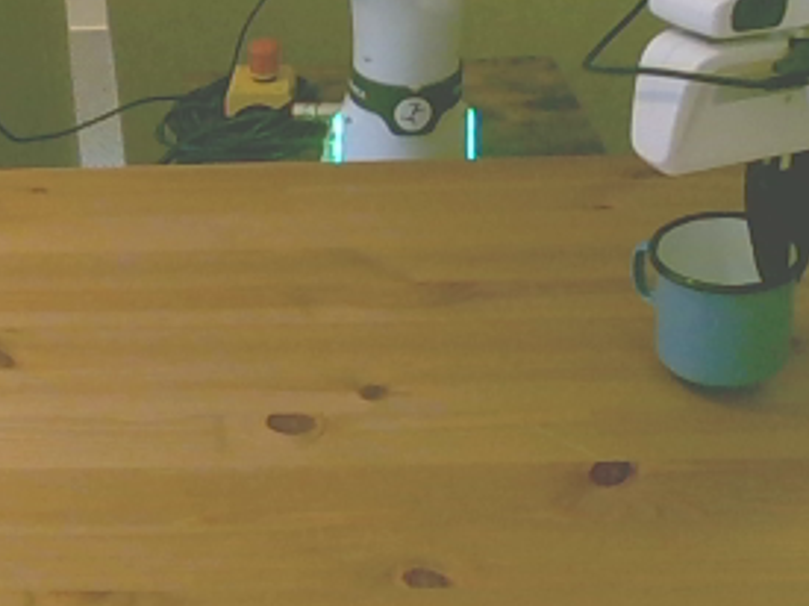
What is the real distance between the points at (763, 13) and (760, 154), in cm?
9.9
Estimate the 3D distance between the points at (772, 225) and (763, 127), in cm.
6.9
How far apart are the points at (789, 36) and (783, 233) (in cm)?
12.4
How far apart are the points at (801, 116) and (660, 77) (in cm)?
9.1
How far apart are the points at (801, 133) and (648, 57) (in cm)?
10.1
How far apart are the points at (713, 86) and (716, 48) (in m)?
0.028
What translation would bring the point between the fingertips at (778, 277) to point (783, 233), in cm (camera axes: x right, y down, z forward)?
-0.9, -2.7, -2.6
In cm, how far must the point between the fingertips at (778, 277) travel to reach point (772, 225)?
4.7
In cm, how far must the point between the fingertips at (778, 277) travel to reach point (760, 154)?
9.2
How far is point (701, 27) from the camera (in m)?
0.605
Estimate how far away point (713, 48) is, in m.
0.612
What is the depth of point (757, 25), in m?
0.605
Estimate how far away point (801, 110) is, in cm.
64.9
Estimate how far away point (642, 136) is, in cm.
65.1
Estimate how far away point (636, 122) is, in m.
0.655
